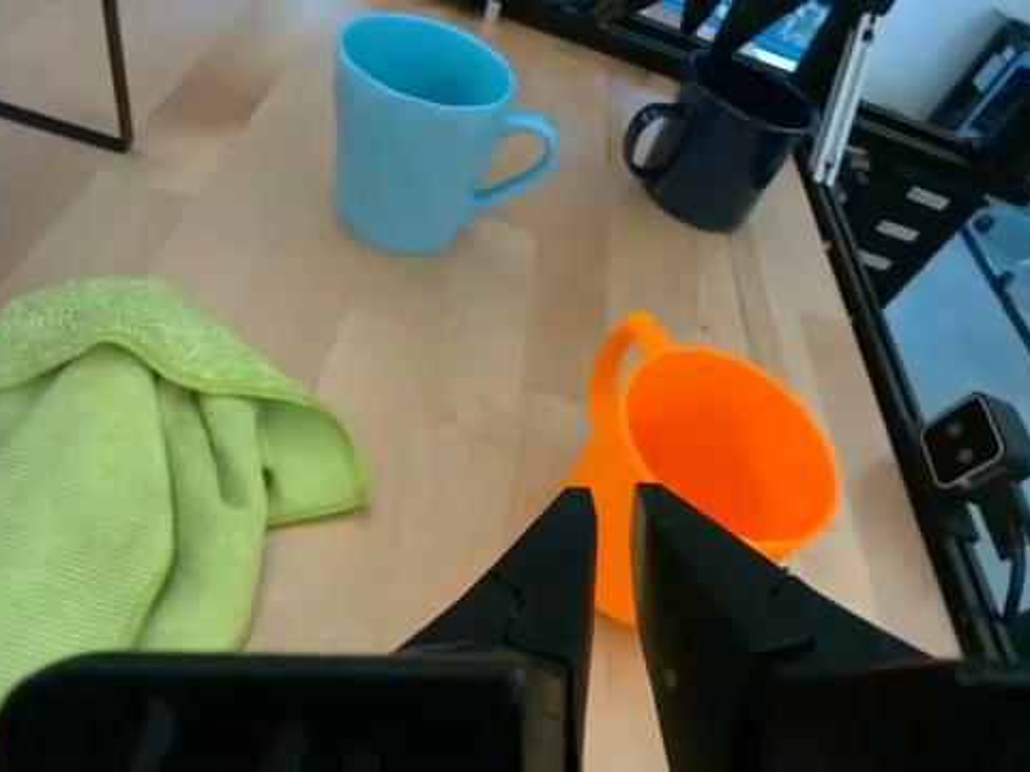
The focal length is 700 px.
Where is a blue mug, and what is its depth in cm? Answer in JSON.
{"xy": [428, 116], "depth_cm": 31.7}
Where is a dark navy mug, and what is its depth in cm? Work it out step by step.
Position in the image: (713, 191)
Endpoints: (661, 204), (765, 68)
Apparent span = sqrt((765 - 661)^2 + (204 - 68)^2) = 171 px
Physical span ≈ 12.6 cm
Depth = focal length * physical span / apparent span = 700 * 12.6 / 171 = 51.6 cm
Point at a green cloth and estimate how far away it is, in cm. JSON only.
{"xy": [84, 447], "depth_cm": 23.4}
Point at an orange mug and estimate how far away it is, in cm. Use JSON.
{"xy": [704, 429], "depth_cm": 28.7}
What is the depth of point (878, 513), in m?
0.378
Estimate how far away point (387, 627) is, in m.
0.257
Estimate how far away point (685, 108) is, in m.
0.469
